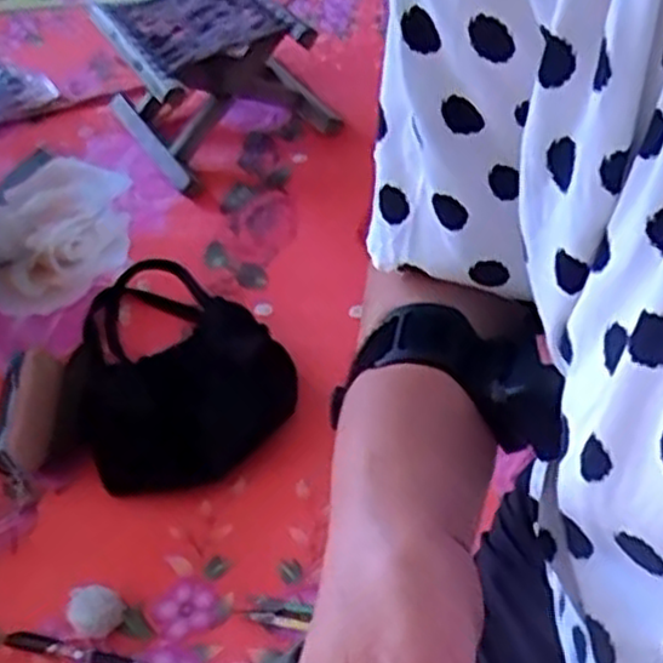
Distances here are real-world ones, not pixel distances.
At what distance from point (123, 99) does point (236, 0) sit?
0.22 meters

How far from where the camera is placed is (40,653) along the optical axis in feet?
2.47

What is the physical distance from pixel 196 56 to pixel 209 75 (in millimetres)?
29

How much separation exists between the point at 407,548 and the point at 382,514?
2.0 cm

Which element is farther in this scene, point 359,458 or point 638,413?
point 359,458

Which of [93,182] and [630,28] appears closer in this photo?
[630,28]

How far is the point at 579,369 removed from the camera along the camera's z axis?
282 millimetres

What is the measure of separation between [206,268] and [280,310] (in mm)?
113

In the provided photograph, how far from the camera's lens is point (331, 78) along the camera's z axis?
1.36 m

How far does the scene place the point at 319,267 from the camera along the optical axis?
3.560ft

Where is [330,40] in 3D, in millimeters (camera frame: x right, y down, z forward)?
(-2, -468, 1413)

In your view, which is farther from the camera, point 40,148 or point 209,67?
point 40,148

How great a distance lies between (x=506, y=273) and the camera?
13.97 inches

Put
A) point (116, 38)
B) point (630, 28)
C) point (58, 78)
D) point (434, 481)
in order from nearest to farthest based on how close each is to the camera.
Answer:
point (630, 28) < point (434, 481) < point (116, 38) < point (58, 78)

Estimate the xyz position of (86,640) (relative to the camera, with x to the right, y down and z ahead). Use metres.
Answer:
(-0.209, 0.264, 0.753)

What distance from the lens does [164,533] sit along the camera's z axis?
0.83 m

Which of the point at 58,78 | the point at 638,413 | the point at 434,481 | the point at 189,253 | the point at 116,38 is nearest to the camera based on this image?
the point at 638,413

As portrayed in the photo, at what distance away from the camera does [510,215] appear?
34.6 cm

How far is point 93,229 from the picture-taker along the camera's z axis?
45.97 inches

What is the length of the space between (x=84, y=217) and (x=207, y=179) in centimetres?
17.5

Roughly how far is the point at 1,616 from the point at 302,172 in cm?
66.5

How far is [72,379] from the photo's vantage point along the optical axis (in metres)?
0.93

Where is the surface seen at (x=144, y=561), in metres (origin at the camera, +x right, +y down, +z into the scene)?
(-0.171, 0.211, 0.808)
